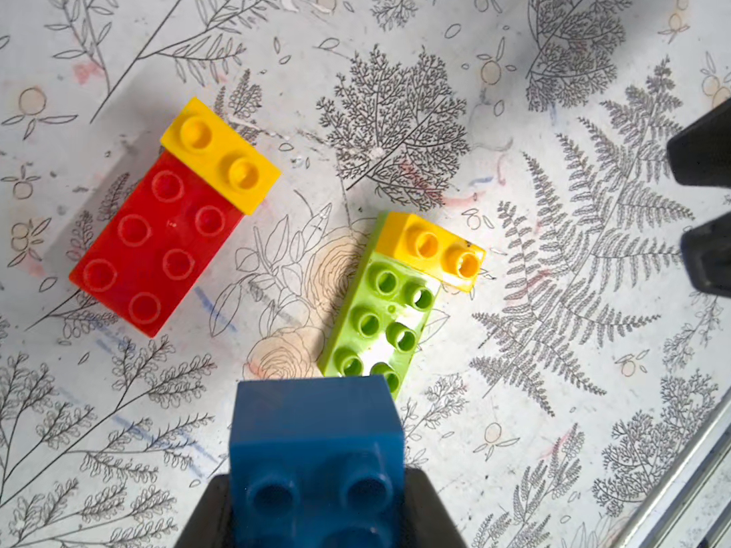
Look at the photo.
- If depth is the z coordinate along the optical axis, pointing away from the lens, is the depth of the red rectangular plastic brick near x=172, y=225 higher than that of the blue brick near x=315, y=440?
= yes
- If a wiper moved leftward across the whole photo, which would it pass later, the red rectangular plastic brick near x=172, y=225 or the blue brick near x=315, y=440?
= the red rectangular plastic brick
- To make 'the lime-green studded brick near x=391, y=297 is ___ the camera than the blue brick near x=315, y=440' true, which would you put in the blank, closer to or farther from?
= farther from
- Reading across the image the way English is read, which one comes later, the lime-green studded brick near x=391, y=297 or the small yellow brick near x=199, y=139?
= the lime-green studded brick
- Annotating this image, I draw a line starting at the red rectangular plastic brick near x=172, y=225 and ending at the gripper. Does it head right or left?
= right
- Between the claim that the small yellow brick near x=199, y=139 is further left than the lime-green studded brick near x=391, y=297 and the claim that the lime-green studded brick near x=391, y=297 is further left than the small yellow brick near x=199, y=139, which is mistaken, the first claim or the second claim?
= the second claim
